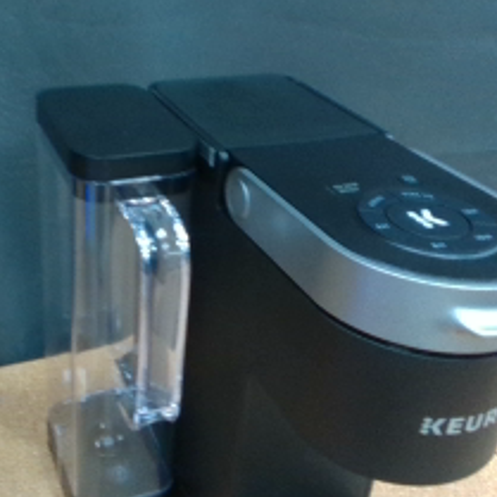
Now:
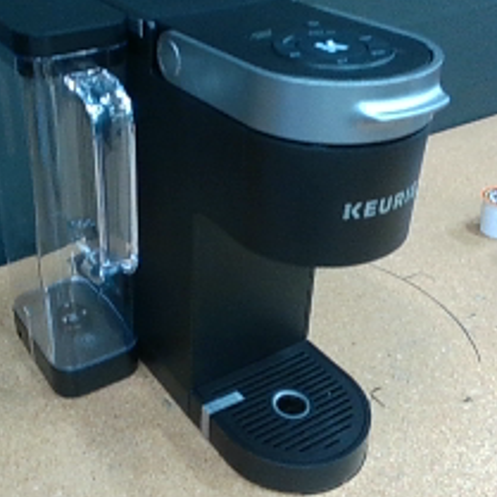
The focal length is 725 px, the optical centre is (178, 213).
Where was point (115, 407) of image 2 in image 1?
out of view
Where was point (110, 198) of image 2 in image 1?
[153, 342]
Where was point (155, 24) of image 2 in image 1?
[227, 156]
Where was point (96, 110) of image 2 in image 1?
[148, 245]
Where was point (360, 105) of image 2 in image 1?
[455, 312]
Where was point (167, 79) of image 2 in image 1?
[233, 219]
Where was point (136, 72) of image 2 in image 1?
[201, 202]
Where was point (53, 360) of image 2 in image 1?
[76, 496]
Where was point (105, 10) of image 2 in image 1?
[176, 132]
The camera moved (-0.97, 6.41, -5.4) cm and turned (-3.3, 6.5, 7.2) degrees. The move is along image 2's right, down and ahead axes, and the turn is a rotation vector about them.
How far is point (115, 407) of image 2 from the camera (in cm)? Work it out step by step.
In image 1: out of view, so can't triangulate
Estimated depth ~ 58.7 cm
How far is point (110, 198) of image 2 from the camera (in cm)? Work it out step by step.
In image 1: (153, 342)
Lens distortion: small
Without the rotation = (153, 342) rotated by (3.3, -6.5, -7.2) degrees = (85, 308)
Parallax in y = 308 - 198 = 110 px
Pixels from centre = 308 - 213 = 95 px
Depth = (focal length * move down - pixels from centre * move ahead) / parallax = (725 * 6.41 - 95 * (-5.4)) / 110 = (4647.25 - (-513)) / 110 = 5160.25 / 110 = 46.9 cm
